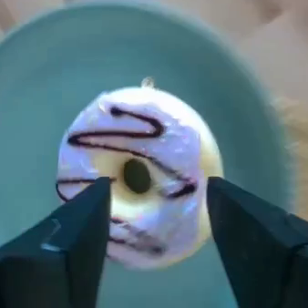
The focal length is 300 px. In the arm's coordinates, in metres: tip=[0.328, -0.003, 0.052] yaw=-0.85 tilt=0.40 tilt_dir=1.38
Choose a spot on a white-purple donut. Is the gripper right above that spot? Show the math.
White-purple donut: at (137, 176)
Spot straight below the gripper: (168, 191)
Error right in the picture ≈ -0.013 m
Error up in the picture ≈ 0.005 m
Picture right, in the arm's axes = (cos(yaw), sin(yaw)) = (cos(-0.85), sin(-0.85)) = (0.660, -0.751)
Picture up, in the arm's axes = (-sin(yaw), cos(yaw)) = (0.751, 0.660)
Move = error right × picture right + error up × picture up = -0.013 × (0.660, -0.751) + 0.005 × (0.751, 0.660) = (-0.005, 0.013) m
Goal = tip + move = (0.328, -0.003) + (-0.005, 0.013) = (0.323, 0.010) m
Distance to move = √((-0.005)² + 0.013²) = 0.014 m
Lined up (within 0.02 m)? 0.014 < 0.02, so yes
